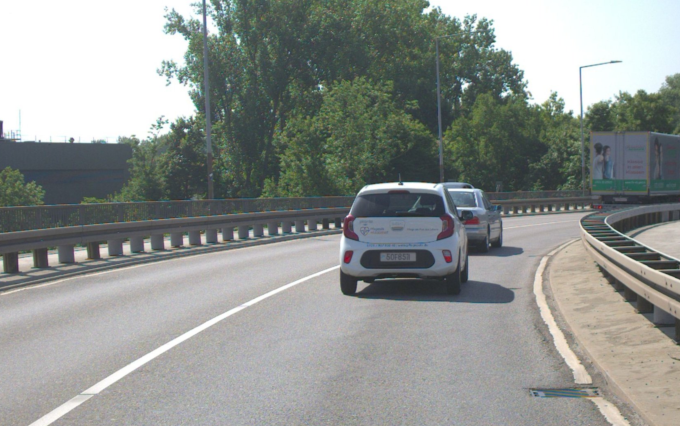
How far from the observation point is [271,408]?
947cm

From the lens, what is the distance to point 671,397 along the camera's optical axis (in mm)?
9416

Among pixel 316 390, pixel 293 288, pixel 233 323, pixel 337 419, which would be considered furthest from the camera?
pixel 293 288

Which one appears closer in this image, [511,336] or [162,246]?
[511,336]

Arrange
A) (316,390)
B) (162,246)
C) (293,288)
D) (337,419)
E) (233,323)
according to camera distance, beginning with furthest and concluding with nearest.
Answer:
1. (162,246)
2. (293,288)
3. (233,323)
4. (316,390)
5. (337,419)

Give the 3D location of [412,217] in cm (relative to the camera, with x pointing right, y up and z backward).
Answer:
(92, -5, -1777)

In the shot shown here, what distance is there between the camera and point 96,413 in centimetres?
936

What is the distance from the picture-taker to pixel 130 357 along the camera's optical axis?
1216 centimetres

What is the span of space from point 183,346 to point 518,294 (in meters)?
7.16

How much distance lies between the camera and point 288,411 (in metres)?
9.42

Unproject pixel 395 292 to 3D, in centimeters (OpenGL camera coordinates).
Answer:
(75, -107, -1901)

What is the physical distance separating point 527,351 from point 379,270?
506cm

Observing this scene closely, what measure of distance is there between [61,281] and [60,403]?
11.5m

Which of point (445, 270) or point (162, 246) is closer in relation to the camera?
point (445, 270)

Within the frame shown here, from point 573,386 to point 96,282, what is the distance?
11765mm

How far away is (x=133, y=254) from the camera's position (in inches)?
1057

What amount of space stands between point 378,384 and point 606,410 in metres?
1.97

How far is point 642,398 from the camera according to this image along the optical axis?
9480mm

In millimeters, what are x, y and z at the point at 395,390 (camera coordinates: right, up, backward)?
(410, -1294, -10356)

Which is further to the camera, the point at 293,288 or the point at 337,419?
the point at 293,288

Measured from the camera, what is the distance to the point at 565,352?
1249cm

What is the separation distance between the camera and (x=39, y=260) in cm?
2569

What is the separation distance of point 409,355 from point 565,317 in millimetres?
3504
